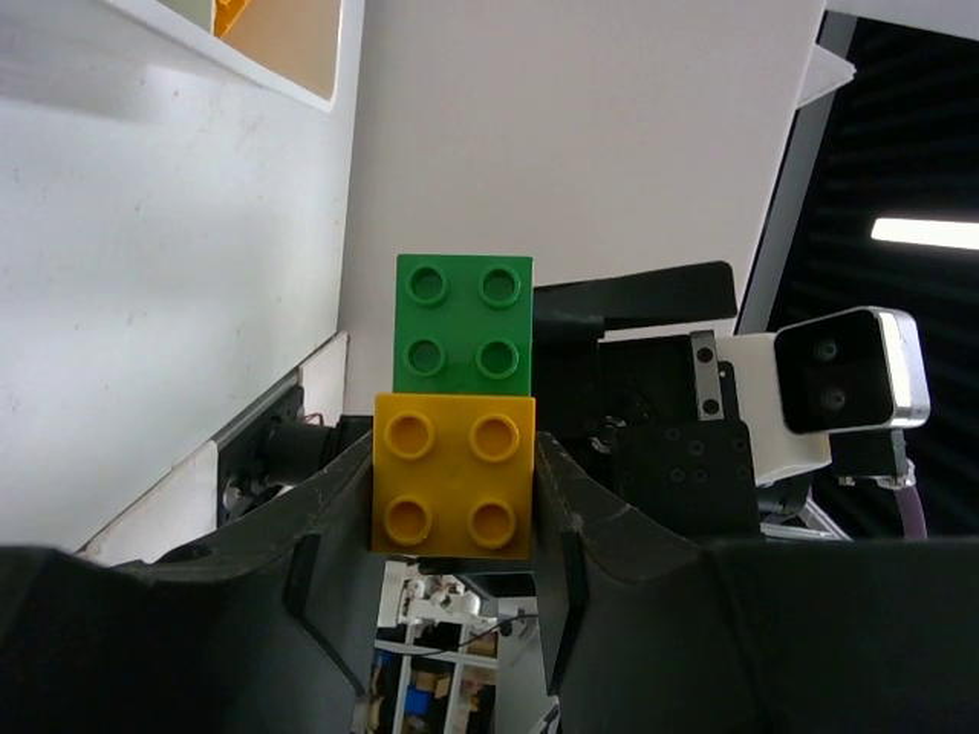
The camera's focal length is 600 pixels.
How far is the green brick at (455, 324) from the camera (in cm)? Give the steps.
Physical size ≈ 3.2 cm
Edges: (395, 323), (531, 326)
Apparent size = √((531 - 395)² + (326 - 323)²) = 136 px
Depth = focal length × physical size / apparent size = 600 × 3.2 / 136 = 14.1 cm
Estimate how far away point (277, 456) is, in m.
0.543
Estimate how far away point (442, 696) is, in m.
3.626
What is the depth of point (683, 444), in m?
0.222
